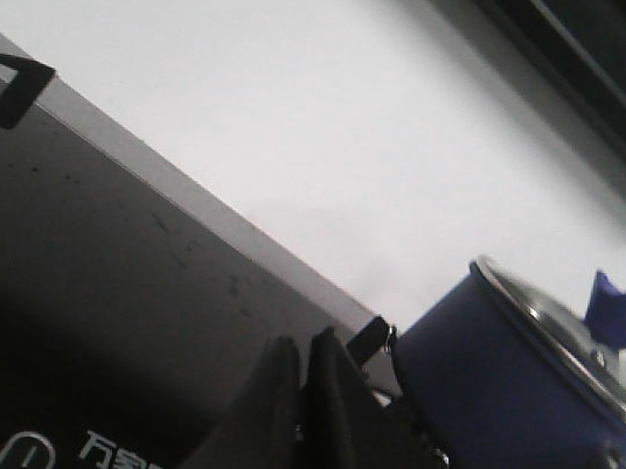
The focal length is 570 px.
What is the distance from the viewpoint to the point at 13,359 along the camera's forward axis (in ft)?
0.848

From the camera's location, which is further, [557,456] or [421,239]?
[421,239]

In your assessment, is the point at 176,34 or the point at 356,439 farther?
the point at 176,34

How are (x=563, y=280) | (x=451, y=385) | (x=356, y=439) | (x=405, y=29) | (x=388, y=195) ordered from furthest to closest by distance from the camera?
(x=563, y=280) → (x=388, y=195) → (x=405, y=29) → (x=451, y=385) → (x=356, y=439)

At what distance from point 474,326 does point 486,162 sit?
1.017ft

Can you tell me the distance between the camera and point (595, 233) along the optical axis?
2.138 ft

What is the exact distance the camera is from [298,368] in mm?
98

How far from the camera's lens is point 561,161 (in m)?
0.613

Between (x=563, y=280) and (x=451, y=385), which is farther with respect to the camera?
(x=563, y=280)

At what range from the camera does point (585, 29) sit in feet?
1.666

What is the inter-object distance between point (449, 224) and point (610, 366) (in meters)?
0.310

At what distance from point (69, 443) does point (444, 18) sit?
18.85 inches

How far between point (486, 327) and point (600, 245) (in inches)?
15.60

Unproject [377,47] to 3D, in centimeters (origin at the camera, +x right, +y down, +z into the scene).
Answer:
(6.3, -18.2, 55.4)

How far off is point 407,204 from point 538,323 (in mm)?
316

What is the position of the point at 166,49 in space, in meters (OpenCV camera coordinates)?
(-0.139, -0.175, 0.540)

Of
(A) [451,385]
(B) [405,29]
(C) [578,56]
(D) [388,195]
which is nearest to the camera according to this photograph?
(A) [451,385]

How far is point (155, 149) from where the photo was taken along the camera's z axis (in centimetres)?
57.5

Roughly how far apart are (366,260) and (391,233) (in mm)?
42

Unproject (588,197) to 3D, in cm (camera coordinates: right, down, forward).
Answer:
(29.9, -4.0, 63.3)

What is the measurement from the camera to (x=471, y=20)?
21.65 inches

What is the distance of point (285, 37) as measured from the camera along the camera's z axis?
545 mm

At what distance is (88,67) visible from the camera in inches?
21.32
